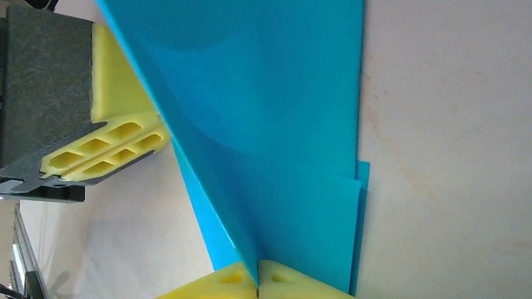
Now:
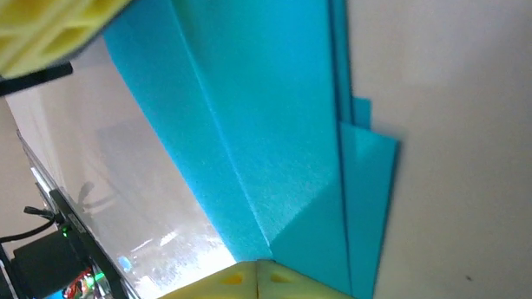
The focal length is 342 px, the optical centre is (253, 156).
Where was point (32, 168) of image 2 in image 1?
[14, 245]
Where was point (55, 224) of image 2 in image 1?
out of view
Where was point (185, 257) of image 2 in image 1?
out of view
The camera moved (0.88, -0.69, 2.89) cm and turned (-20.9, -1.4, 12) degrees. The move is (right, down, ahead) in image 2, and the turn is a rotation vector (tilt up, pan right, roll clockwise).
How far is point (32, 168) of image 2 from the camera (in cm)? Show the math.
In image 1: (14, 245)
Lens distortion: small
Without the rotation = (14, 245) rotated by (20.9, 1.4, -12) degrees = (47, 162)
Disparity in x = 47 − 32 = 15 px
Pixels from centre = 47 − 253 = -206 px
Depth = (focal length × move right − pixels from centre × move ahead) ÷ disparity = (342 × 0.88 − (-206) × 2.89) ÷ 15 = (300.96 − (-595.34)) ÷ 15 = 896.3 ÷ 15 = 59.8 cm
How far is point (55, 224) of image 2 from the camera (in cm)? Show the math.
In image 1: out of view, so can't triangulate
Depth by eye ≈ 45.5 cm
